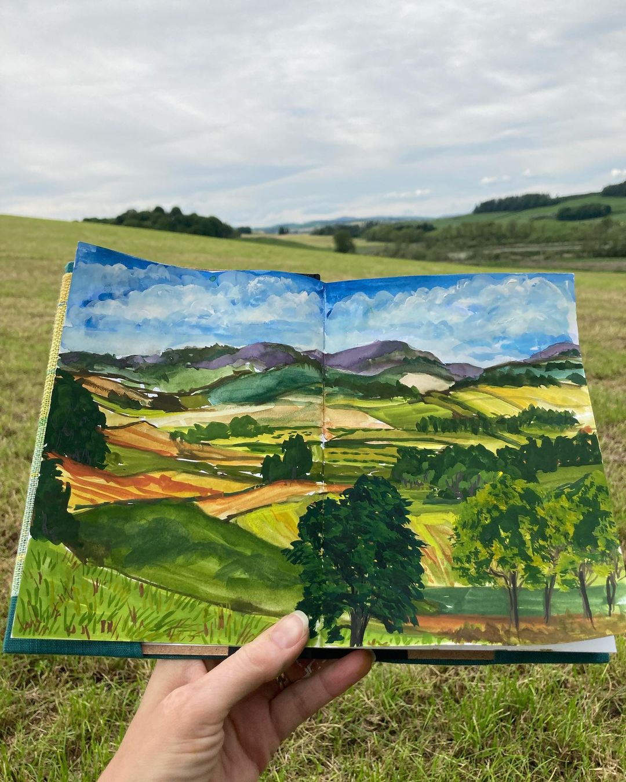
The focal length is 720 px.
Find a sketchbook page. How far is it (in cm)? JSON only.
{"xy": [175, 455], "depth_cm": 36.0}
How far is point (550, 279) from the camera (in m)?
0.371
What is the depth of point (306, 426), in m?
0.364
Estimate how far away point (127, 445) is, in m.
0.357
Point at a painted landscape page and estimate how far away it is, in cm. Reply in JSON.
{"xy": [317, 460], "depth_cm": 35.8}
